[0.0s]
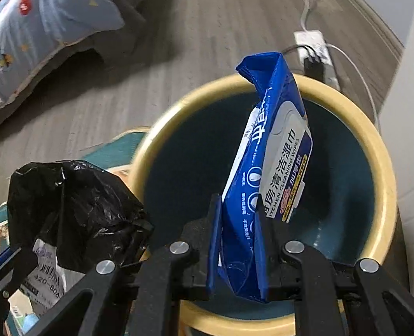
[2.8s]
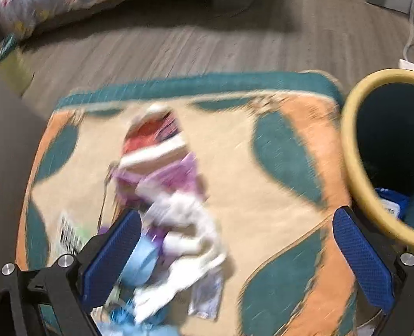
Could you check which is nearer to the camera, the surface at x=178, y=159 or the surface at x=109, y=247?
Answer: surface at x=109, y=247
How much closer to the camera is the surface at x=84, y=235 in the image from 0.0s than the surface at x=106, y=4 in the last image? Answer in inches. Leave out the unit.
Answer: 29.5
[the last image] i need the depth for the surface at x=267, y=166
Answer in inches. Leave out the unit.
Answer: 10.6
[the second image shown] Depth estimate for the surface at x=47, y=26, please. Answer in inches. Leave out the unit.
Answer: 43.8
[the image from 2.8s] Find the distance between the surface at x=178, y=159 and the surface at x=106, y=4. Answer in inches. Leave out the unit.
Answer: 42.4
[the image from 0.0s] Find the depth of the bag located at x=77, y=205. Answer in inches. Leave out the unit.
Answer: 5.4
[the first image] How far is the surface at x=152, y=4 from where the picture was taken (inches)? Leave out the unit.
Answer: 38.4
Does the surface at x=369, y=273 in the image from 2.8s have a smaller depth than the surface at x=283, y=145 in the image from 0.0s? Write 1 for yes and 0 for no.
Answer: 1
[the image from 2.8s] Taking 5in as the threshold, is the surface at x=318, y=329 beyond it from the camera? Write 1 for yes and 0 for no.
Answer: 1
